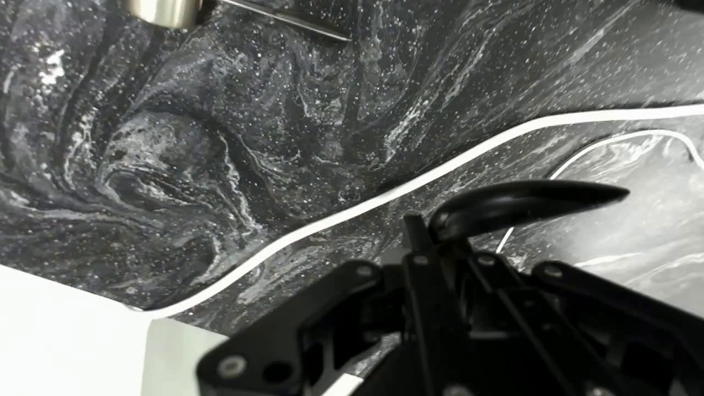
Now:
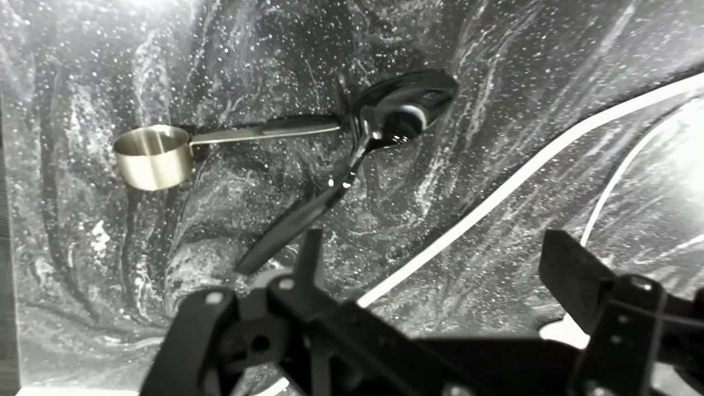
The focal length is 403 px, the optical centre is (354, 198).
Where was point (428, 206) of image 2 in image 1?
[392, 154]
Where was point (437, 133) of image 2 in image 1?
[423, 84]
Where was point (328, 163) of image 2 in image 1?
[318, 75]
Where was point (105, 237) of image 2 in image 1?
[59, 72]
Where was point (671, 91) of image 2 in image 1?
[612, 116]
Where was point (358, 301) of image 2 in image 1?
[292, 233]
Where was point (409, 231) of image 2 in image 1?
[367, 173]
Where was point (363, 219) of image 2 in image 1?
[331, 146]
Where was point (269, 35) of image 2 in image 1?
out of view
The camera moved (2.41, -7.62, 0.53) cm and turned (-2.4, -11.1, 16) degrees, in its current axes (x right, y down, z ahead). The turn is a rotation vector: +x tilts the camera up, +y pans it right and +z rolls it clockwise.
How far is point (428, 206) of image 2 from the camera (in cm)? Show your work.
Same point in image 1: (392, 154)
Lens distortion: small
With the camera's turn undone = (392, 154) rotated by (2.4, 11.1, -16) degrees = (456, 115)
Disparity in y = 115 - 206 = -91 px
Pixels from centre = 115 - 198 = -83 px
Depth = (focal length × move down - pixels from centre × move ahead) / disparity = (403 × (-7.62) - (-83) × 0.53) / (-91) = (-3070.86 - (-43.99)) / (-91) = -3026.87 / (-91) = 33.3 cm
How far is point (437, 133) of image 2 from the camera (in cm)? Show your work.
Same point in image 1: (423, 84)
Lens distortion: small
With the camera's turn undone = (423, 84) rotated by (2.4, 11.1, -16) degrees = (468, 33)
Disparity in y = 33 - 133 = -100 px
Pixels from centre = 33 - 198 = -165 px
Depth = (focal length × move down - pixels from centre × move ahead) / disparity = (403 × (-7.62) - (-165) × 0.53) / (-100) = (-3070.86 - (-87.45)) / (-100) = -2983.41 / (-100) = 29.8 cm
